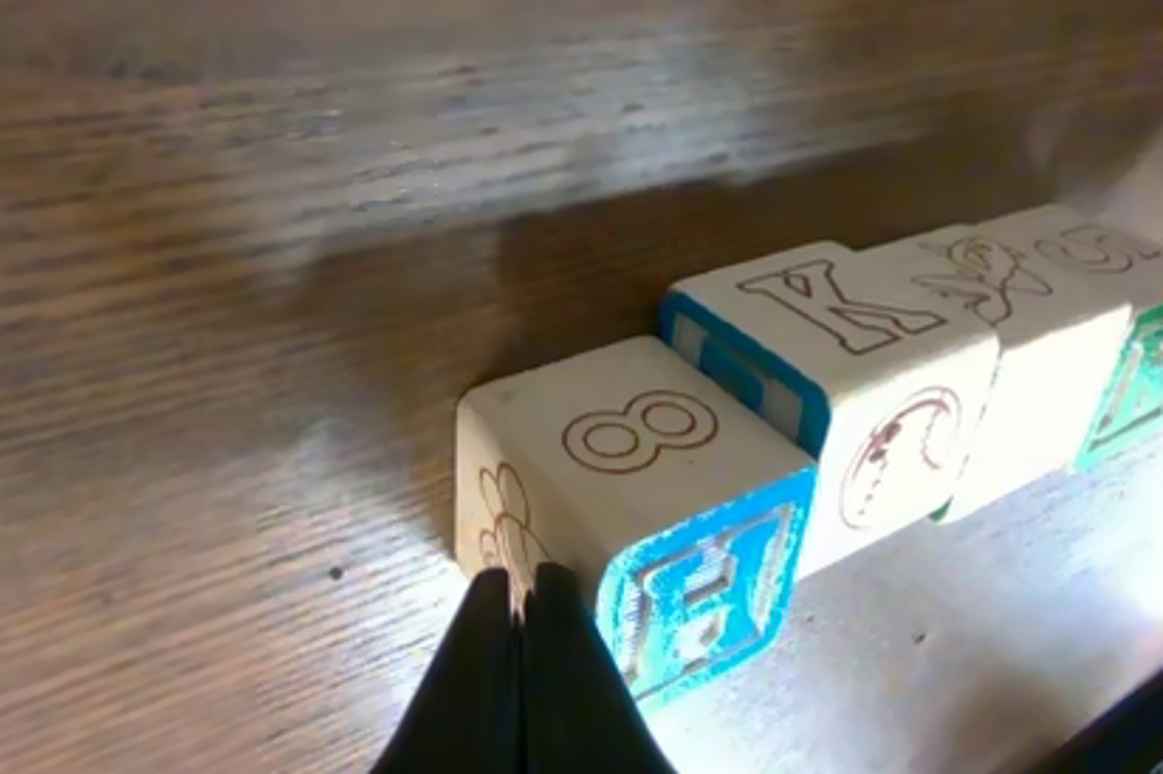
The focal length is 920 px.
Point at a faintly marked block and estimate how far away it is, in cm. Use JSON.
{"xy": [630, 481], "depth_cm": 9.6}
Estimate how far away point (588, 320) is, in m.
0.116
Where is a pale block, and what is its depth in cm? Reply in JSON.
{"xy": [805, 326], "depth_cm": 11.1}
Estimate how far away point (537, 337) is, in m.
0.114
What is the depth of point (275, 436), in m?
0.099
